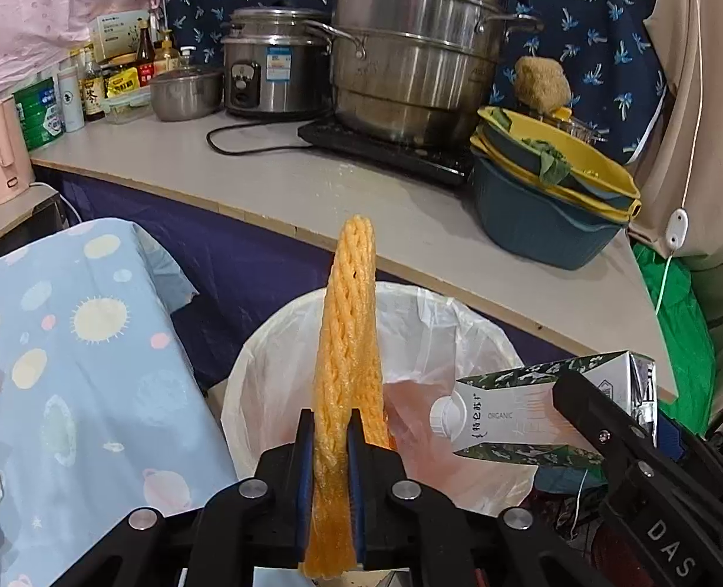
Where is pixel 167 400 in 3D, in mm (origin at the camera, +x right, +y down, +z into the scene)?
(-157, 85, 254)

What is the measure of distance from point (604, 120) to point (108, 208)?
1.05 meters

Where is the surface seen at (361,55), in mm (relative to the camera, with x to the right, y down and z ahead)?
(7, -339, 436)

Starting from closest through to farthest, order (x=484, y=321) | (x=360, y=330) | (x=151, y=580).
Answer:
(x=151, y=580) < (x=360, y=330) < (x=484, y=321)

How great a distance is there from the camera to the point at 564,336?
0.33 m

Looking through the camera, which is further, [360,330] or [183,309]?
[183,309]

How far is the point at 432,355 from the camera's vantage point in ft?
1.20

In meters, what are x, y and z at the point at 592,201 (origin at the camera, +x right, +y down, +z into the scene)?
(0.248, -0.103, 0.323)

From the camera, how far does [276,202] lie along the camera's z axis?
430 mm

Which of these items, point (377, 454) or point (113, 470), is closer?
point (377, 454)

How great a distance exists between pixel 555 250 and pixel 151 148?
2.238ft

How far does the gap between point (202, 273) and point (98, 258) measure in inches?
11.11

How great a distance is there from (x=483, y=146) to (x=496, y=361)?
253mm

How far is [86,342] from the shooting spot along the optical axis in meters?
0.27

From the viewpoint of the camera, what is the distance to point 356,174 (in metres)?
0.52

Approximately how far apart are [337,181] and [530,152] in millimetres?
267

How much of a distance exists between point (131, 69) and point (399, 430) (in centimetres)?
112.4

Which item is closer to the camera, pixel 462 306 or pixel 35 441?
pixel 35 441

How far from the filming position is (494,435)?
0.17 meters

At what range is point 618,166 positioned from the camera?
0.39 m

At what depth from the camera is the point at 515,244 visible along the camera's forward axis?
41.4cm

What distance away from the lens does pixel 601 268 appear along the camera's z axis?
0.46 metres

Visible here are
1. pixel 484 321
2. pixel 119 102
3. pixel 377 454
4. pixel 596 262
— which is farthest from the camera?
pixel 119 102
